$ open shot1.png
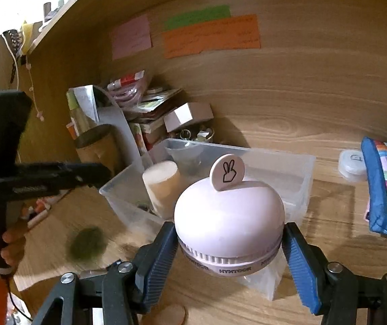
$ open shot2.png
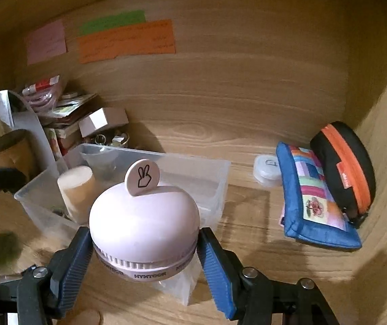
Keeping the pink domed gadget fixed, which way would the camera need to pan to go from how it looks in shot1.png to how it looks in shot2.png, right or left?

right

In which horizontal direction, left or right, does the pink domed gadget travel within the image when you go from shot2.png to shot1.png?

right

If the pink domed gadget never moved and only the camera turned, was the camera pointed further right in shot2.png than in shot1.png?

yes

